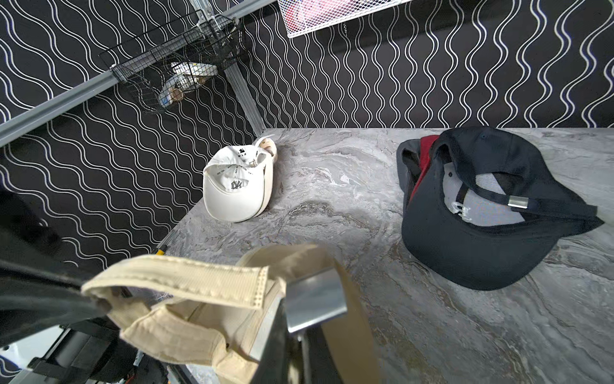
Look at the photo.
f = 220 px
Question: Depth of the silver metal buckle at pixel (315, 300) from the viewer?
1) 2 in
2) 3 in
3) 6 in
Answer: 1

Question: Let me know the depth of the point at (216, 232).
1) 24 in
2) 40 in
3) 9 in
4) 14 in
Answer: 1

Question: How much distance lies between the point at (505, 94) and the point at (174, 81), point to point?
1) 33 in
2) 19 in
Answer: 1

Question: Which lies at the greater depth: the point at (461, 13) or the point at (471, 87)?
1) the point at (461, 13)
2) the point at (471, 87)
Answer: 2

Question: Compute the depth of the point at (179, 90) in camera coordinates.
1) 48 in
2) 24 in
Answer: 2

